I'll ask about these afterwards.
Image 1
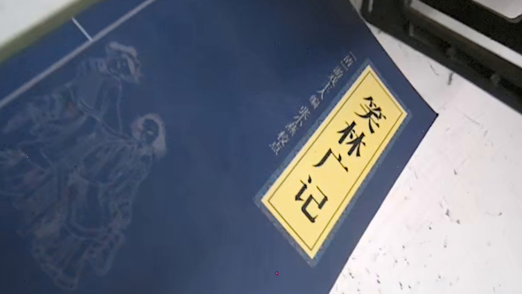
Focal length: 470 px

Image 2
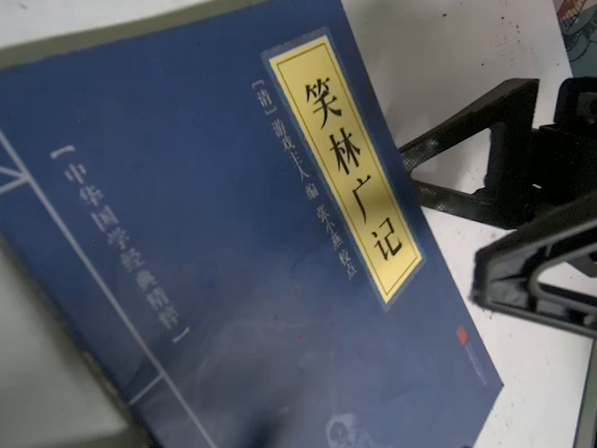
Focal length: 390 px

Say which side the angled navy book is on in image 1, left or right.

Left

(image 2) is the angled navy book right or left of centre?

Left

